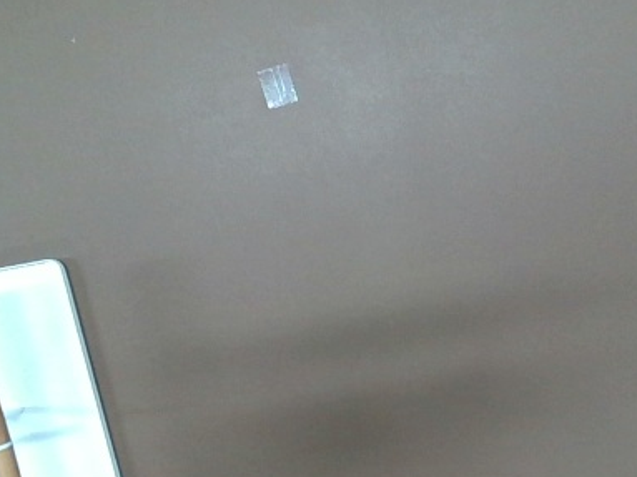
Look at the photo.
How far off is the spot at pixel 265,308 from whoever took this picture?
~54 centimetres.
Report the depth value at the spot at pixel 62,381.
~55 centimetres.
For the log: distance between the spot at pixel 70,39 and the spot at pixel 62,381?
~28 centimetres.
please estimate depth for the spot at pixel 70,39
~54 centimetres.
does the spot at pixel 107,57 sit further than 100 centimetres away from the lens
No.
